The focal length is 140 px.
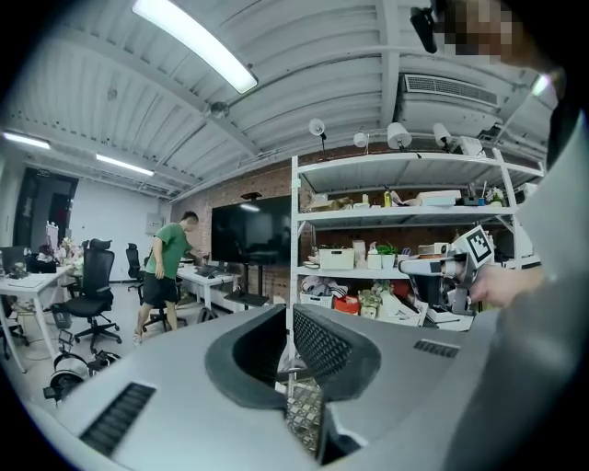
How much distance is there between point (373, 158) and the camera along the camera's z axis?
893 mm

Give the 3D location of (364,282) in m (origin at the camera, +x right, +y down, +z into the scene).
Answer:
(0.787, 0.506, 1.361)

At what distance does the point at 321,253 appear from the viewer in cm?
94.8

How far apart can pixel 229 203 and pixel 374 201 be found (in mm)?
2335

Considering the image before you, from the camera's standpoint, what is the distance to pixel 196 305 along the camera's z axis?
7.424 feet

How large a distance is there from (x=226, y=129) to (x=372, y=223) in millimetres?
2172

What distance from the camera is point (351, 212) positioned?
0.932 meters

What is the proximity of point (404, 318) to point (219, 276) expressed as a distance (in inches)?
82.93

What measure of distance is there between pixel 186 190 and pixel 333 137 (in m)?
3.770

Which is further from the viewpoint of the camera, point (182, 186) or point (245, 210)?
point (182, 186)

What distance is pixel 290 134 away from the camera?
74.87 inches

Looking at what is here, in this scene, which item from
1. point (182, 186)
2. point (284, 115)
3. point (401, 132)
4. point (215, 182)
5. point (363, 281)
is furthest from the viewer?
point (182, 186)

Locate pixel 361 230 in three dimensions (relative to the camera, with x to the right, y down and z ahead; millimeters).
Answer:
(779, -66, 1471)

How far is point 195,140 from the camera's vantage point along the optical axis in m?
1.769

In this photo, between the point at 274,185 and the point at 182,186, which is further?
the point at 182,186

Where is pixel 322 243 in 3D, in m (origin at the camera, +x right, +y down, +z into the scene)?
(0.362, 0.084, 1.629)

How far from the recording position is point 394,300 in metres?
0.773

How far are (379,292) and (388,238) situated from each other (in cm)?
68.8

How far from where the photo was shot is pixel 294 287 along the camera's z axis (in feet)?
3.434

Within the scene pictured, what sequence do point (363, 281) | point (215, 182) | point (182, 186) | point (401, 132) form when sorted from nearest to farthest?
point (401, 132) < point (363, 281) < point (215, 182) < point (182, 186)

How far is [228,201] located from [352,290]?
2.461 m

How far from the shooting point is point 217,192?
8.598 ft

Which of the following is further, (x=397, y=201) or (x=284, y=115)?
(x=284, y=115)
